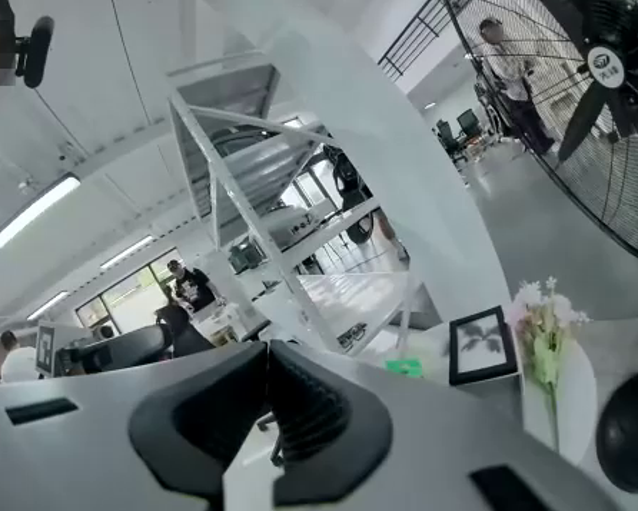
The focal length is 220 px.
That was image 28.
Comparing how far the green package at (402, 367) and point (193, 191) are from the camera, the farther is point (193, 191).
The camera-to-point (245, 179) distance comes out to 95.4 centimeters.
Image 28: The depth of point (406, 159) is 63.6 centimeters.
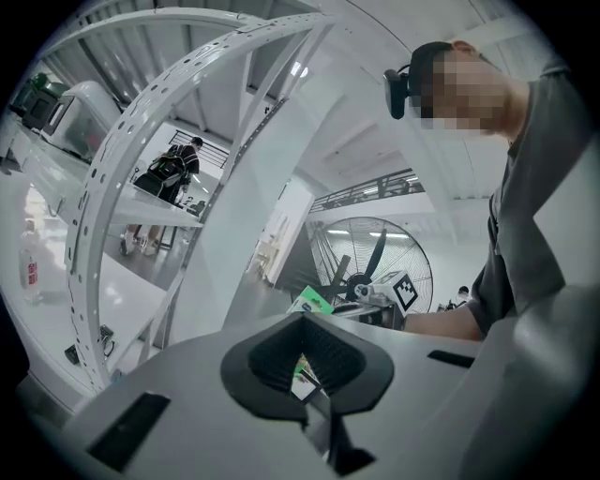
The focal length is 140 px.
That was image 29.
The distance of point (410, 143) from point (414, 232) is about 271.2 centimeters.
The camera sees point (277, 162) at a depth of 58.6 centimeters.
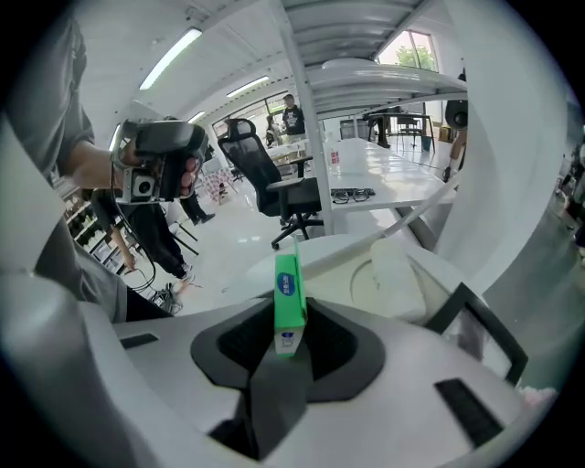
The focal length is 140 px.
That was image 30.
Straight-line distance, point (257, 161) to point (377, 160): 87.3 centimeters.
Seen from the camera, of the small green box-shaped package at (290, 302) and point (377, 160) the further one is point (377, 160).
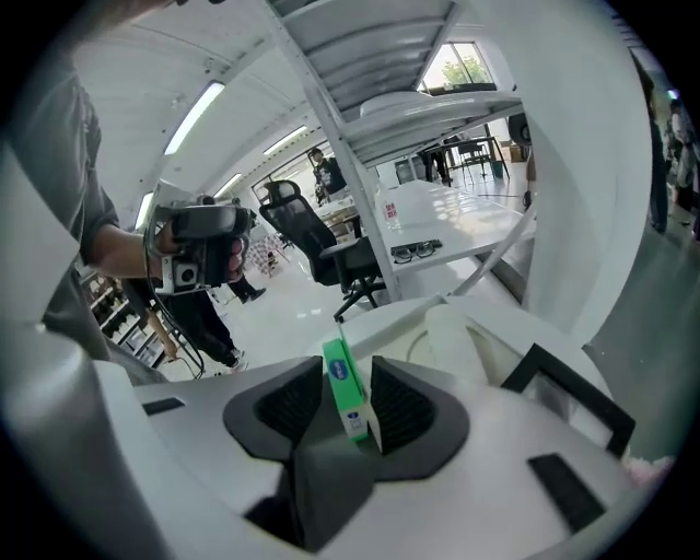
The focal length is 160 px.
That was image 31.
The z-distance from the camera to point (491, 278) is 80.9 centimeters.
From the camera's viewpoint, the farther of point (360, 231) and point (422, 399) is point (360, 231).
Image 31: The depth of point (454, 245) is 48.7 centimeters.
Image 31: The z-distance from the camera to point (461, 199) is 77.9 centimeters.
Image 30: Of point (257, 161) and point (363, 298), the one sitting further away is point (257, 161).
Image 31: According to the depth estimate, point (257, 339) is 155.5 centimeters from the camera.
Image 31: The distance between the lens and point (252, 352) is 140.8 centimeters.
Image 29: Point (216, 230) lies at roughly 51.2 centimeters from the camera.
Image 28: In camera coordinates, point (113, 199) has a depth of 204.6 centimeters.
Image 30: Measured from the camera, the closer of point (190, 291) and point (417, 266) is point (417, 266).
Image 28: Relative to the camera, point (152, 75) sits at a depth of 110.3 centimeters.
